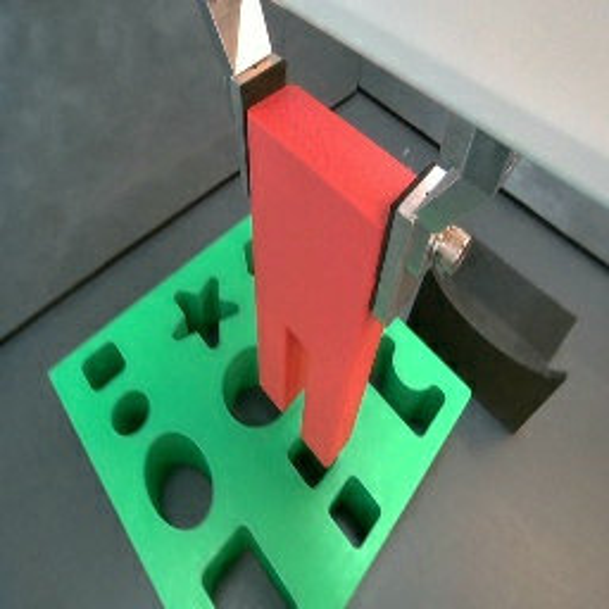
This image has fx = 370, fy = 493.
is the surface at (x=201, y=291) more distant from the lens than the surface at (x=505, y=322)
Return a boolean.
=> False
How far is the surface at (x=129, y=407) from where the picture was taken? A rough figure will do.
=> The depth is 11 in.
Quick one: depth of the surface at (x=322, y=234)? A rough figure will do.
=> Maybe 5 in.
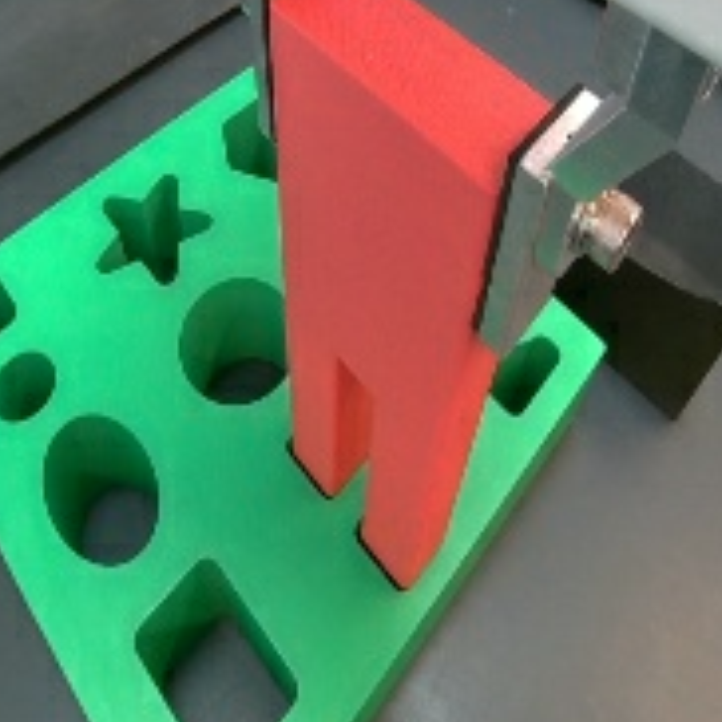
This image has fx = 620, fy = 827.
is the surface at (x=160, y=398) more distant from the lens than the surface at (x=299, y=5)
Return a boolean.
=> True
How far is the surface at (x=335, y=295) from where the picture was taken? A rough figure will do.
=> The depth is 7 in.
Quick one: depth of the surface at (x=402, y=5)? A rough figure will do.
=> Maybe 5 in.
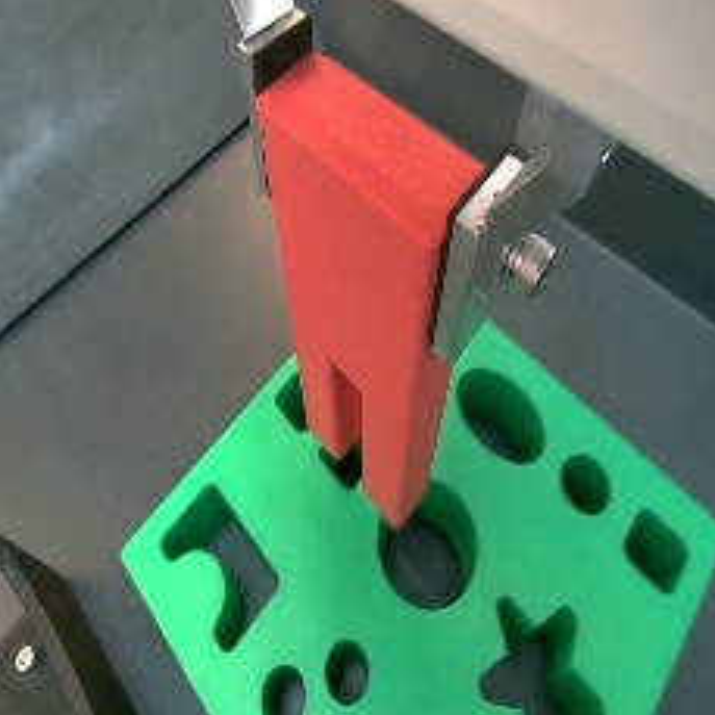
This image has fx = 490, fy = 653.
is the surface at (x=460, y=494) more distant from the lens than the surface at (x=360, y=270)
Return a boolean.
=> True
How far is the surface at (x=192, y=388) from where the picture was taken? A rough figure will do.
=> The depth is 14 in.
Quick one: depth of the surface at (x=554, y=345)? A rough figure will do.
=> Maybe 14 in.
